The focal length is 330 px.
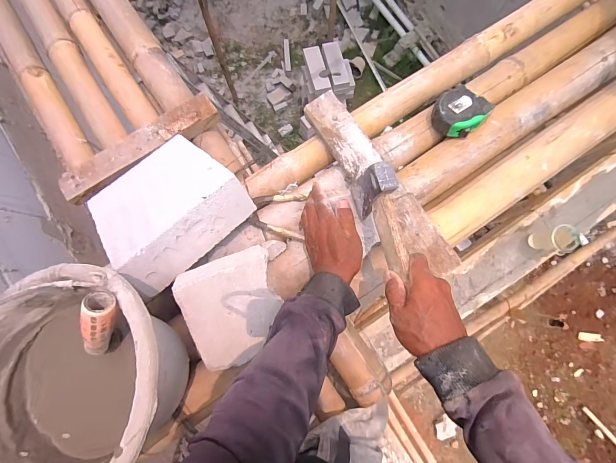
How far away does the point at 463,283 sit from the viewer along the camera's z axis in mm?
1217

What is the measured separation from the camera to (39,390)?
1.394 ft

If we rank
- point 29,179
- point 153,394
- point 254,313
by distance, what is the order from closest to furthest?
point 153,394, point 254,313, point 29,179

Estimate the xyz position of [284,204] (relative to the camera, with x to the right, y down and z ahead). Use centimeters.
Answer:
(-4.0, -4.5, 55.3)

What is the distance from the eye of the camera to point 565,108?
59.4cm

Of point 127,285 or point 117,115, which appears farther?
point 117,115

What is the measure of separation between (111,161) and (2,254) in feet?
0.81

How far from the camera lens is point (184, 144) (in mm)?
575

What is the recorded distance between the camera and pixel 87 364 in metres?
0.45

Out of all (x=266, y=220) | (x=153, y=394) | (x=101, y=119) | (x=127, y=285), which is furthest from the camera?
(x=101, y=119)

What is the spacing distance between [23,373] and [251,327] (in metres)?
0.29

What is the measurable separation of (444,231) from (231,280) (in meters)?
0.35

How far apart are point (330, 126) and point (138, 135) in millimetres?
358

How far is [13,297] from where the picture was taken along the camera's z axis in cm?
39.3

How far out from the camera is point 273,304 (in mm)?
445

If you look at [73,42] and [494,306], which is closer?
[73,42]

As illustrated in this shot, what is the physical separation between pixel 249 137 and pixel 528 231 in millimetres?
2054

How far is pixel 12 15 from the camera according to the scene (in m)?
0.72

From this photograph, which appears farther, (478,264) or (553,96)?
(478,264)

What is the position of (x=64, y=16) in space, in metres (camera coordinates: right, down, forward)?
(-0.526, -0.465, 0.723)

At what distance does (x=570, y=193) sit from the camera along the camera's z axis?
1268 mm

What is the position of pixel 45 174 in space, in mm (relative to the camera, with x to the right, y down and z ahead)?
(-664, -143, 845)

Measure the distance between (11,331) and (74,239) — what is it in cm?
45.7
